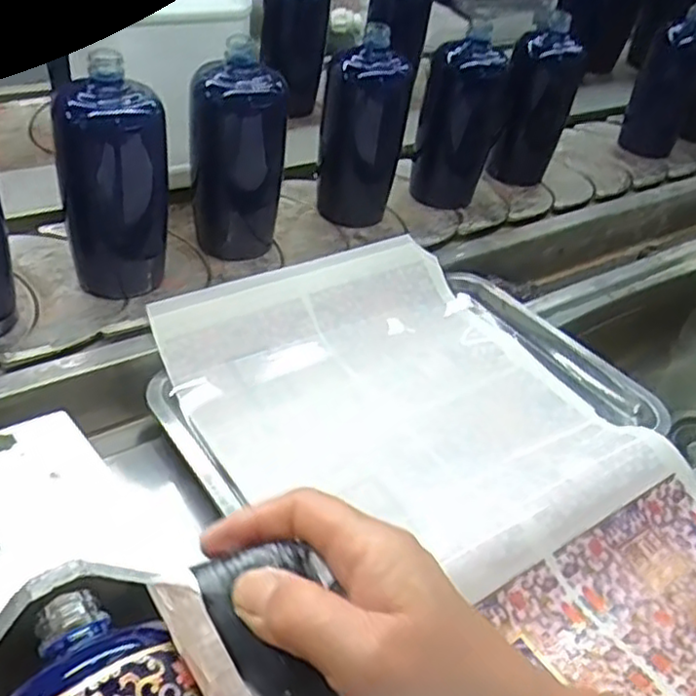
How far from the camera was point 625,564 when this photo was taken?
45.7 cm

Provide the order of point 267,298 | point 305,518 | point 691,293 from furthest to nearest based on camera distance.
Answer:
point 691,293
point 267,298
point 305,518

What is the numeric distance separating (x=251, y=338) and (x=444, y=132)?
1.156 ft

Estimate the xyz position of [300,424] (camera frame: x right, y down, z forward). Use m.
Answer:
(-0.036, 0.058, 0.531)

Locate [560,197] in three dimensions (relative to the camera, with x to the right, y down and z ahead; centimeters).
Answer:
(26.4, -18.7, 87.9)

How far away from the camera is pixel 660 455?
1.689 feet

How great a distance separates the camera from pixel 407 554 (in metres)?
0.241

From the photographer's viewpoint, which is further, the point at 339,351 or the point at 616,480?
the point at 339,351

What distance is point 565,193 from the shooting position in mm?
888

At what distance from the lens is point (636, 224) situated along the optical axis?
89.4 centimetres

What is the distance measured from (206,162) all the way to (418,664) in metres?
0.508

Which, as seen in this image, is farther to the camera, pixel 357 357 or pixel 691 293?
pixel 691 293

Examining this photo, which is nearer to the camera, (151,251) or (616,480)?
(616,480)

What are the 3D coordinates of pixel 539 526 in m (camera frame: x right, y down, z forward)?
(0.122, 0.114, 0.450)

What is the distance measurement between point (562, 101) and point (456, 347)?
0.377 meters

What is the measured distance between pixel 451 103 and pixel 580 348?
309mm

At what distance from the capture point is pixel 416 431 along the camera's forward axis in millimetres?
533

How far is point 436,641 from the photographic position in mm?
222

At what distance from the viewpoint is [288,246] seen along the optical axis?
2.304 ft

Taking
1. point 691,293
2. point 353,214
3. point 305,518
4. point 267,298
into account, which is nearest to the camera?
point 305,518

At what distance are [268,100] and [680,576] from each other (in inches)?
19.02

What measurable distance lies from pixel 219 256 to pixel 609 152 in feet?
2.142

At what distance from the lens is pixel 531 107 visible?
82.7 centimetres
